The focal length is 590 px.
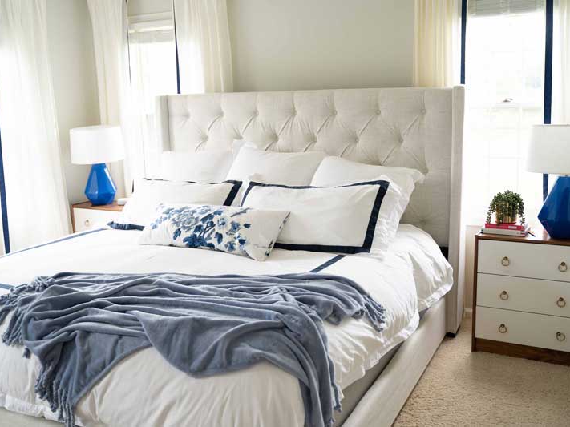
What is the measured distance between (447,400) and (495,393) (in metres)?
0.23

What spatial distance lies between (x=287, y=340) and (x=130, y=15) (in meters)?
3.35

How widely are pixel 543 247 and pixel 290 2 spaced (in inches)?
83.1

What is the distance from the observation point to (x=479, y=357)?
3019 millimetres

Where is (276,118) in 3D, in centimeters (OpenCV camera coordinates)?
(-5, -58, 363)

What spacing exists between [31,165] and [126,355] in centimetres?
271

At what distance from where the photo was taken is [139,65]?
14.1 ft

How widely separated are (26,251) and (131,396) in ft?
5.19

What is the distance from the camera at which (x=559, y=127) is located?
2.74 m

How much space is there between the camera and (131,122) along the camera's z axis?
4.38 metres

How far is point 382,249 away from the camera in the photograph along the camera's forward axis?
2.76 meters

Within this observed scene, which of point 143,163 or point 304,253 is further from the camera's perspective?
point 143,163

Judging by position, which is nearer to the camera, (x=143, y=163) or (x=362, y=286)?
(x=362, y=286)

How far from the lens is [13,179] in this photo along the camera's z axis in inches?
157

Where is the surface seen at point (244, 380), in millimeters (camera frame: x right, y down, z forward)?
(-112, 455, 1624)

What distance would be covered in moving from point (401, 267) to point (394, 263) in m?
0.03

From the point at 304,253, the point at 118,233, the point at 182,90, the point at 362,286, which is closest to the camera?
the point at 362,286

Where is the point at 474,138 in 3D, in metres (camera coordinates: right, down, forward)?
(1.09, -0.43, 3.42)

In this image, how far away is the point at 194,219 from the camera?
2.94m

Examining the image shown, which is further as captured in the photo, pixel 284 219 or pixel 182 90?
pixel 182 90

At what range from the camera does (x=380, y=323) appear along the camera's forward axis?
7.02 feet

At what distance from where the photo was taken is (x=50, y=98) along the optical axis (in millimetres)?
4122

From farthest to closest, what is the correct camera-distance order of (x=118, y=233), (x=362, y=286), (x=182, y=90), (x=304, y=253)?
(x=182, y=90), (x=118, y=233), (x=304, y=253), (x=362, y=286)
